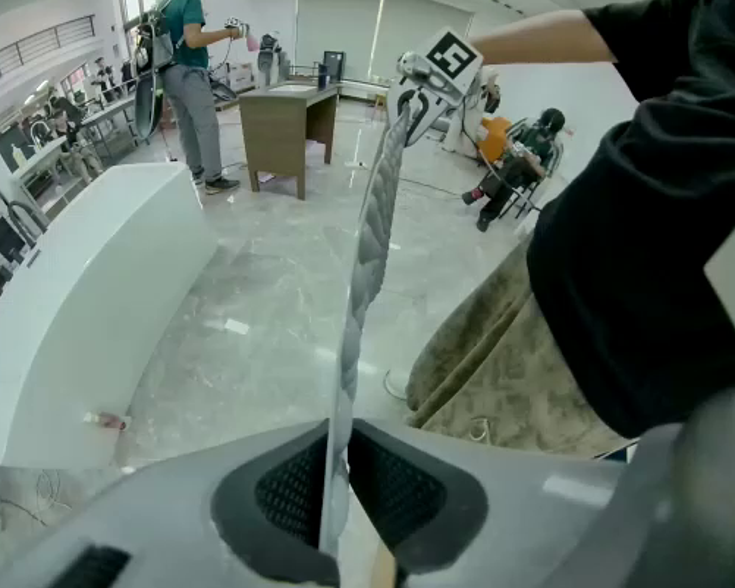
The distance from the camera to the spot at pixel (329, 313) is 119.7 cm.
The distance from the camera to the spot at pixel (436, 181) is 251.1 cm.
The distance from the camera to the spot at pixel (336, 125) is 306.9 cm.
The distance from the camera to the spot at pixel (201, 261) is 113.3 cm.
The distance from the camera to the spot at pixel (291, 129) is 126.6 cm.
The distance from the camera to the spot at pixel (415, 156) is 286.0 cm.
